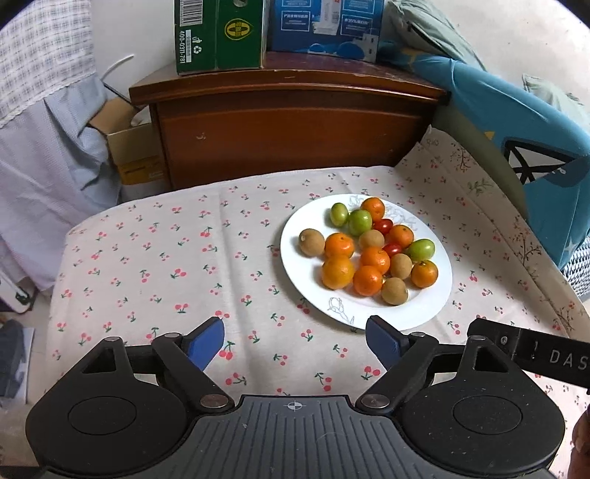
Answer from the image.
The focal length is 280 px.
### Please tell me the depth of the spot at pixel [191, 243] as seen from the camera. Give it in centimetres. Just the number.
31.0

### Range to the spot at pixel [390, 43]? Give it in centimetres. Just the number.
48.8

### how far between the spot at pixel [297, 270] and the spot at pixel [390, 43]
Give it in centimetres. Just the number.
60.8

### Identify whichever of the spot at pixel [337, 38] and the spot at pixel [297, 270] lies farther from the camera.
spot at pixel [337, 38]

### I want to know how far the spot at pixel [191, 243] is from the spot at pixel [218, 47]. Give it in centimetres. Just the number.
25.2

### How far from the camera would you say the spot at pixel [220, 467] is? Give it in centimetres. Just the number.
4.0

